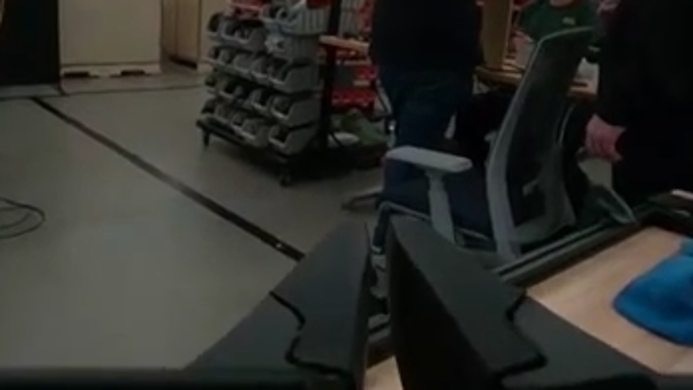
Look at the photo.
- Tell me whether pixel 461,182 is closer to the camera than pixel 222,136.
- yes
- how far between pixel 303,184 and pixel 690,345
Round it.
- Around 3.1m, point to point.
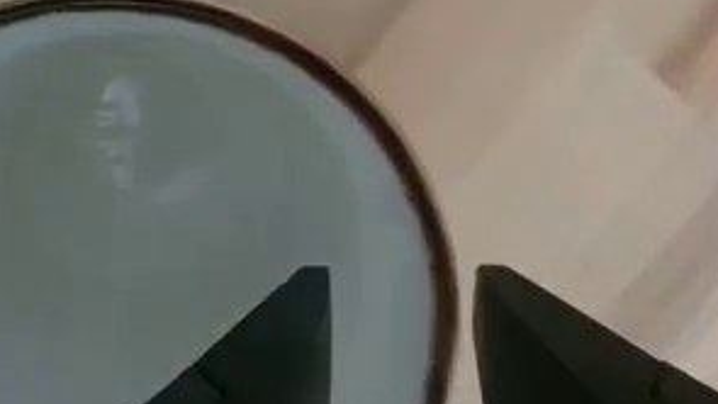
- Tell me whether pixel 256,388 is closer to the camera than pixel 332,57.
- yes
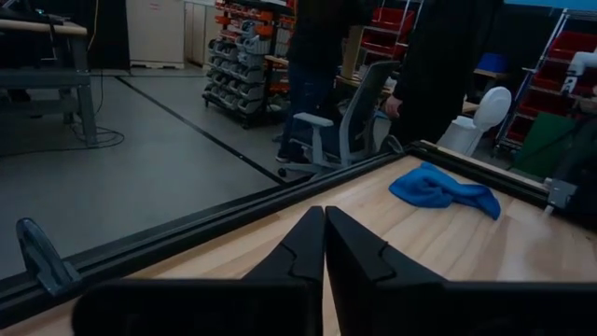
- Tell me whether pixel 399,217 is closer to the camera than pixel 136,175.
- yes
